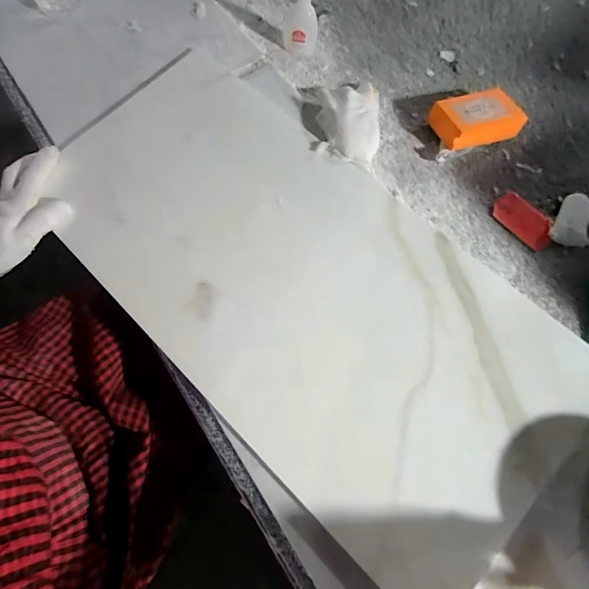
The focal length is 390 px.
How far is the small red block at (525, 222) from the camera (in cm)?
45.4
